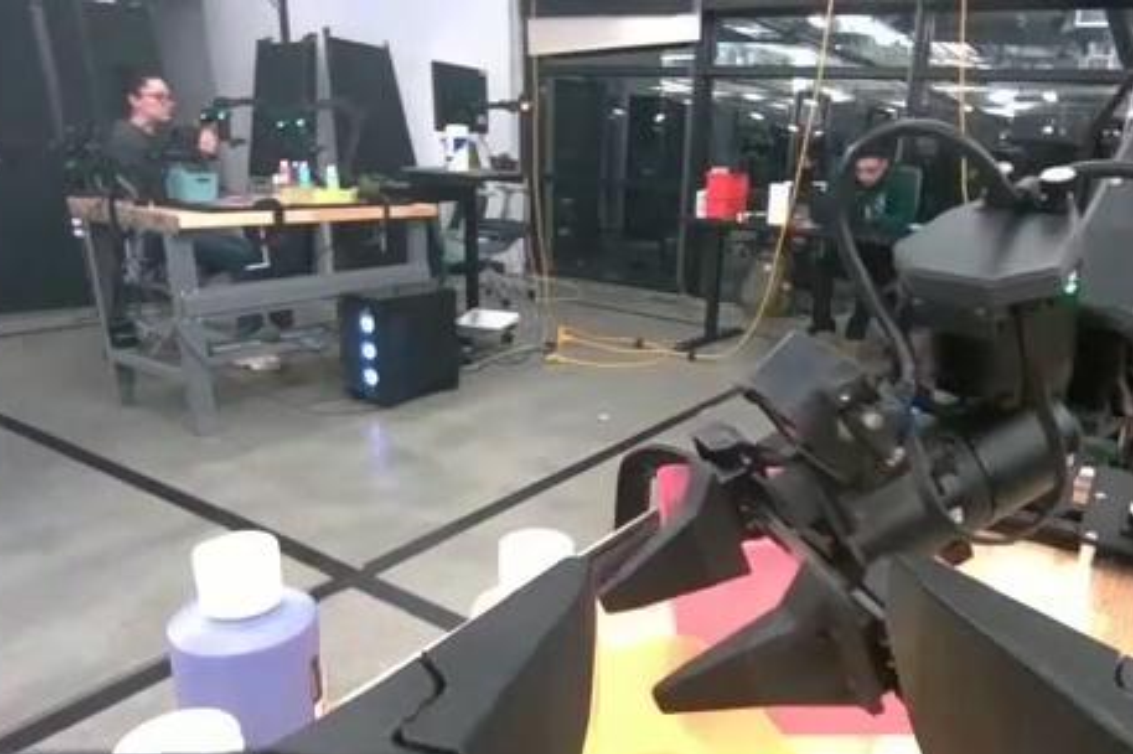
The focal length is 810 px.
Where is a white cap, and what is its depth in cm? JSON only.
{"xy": [239, 581], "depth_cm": 28.1}
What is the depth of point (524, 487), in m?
2.908
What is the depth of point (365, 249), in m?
3.761
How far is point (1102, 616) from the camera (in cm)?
59.6
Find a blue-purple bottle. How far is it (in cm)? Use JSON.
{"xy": [244, 633], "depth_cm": 28.0}
